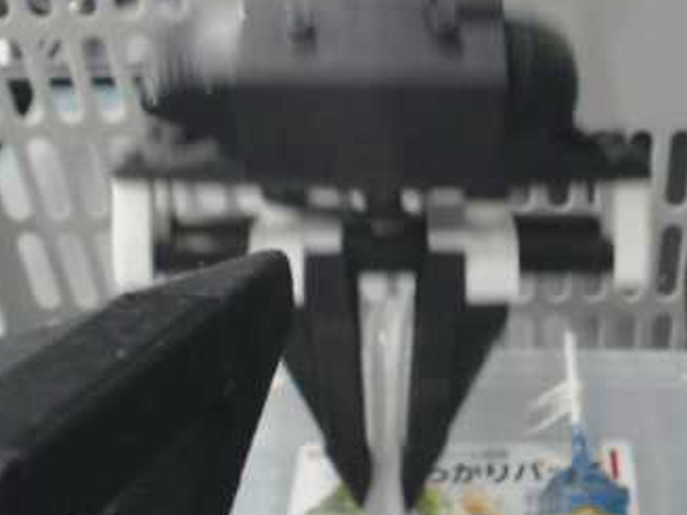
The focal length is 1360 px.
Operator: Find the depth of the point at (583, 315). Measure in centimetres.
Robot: 48.9 centimetres
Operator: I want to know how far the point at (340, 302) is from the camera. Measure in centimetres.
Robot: 32.3 centimetres
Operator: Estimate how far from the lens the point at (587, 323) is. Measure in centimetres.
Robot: 49.1 centimetres
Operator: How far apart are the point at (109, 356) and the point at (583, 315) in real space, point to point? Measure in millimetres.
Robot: 392 millimetres
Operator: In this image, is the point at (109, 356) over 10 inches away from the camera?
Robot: no
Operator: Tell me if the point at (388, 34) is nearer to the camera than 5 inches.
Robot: no
